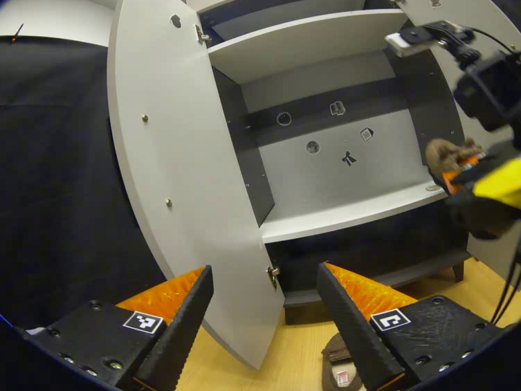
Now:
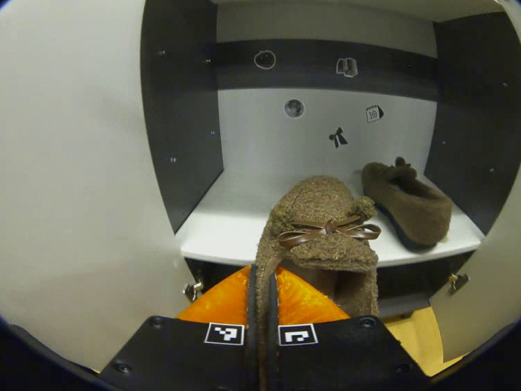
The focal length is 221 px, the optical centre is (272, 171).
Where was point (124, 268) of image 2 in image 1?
[224, 228]
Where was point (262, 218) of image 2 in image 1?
[311, 214]
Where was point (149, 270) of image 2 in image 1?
[238, 241]
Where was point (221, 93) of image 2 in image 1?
[261, 149]
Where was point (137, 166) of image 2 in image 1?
[228, 172]
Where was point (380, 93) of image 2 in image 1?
[366, 118]
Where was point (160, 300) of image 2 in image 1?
[245, 271]
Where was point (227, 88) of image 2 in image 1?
[264, 145]
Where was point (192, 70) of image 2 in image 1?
[240, 128]
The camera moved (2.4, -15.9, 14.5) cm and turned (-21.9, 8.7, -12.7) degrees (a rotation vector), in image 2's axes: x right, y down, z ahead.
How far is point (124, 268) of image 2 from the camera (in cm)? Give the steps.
Match in image 1: (224, 228)
Lens distortion: too large to triangulate
Depth ≈ 16.6 cm
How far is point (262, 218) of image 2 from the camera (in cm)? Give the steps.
Match in image 1: (311, 214)
Lens distortion: too large to triangulate
Depth ≈ 40.0 cm
